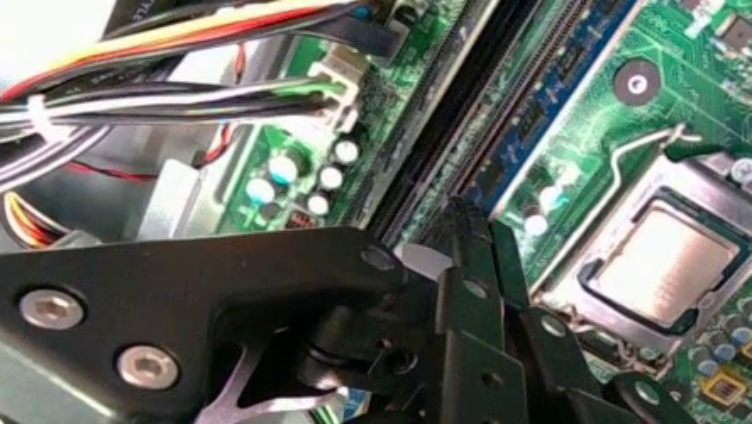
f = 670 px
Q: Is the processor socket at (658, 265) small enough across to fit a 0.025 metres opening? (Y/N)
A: N
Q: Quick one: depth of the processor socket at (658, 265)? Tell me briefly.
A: Approximately 0.193 metres.
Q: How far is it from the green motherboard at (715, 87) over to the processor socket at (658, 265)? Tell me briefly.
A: Best guess: 0.050 metres.
